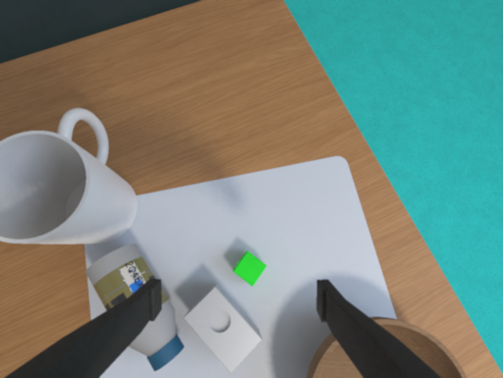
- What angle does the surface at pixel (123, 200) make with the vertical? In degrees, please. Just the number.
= 2
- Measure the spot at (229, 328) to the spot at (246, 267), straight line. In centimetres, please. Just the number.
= 6
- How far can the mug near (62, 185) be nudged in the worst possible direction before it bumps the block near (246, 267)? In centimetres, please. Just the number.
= 12
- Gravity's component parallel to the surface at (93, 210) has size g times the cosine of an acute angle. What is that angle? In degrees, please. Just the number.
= 1
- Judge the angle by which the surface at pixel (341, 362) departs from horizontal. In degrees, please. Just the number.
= 0
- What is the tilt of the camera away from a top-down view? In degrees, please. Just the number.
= 14
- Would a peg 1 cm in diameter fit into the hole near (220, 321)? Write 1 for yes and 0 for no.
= 1
